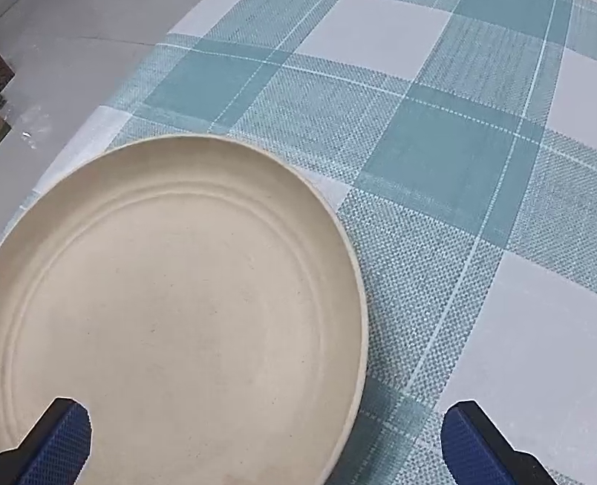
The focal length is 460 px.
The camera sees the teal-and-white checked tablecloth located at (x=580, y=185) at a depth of 18.0cm.
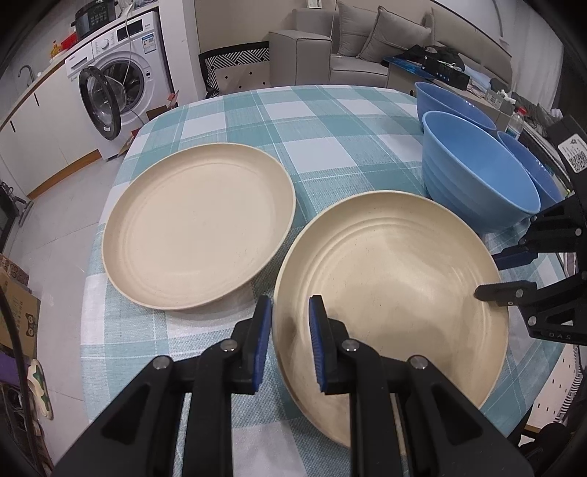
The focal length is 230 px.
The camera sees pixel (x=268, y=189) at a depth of 21.5cm.
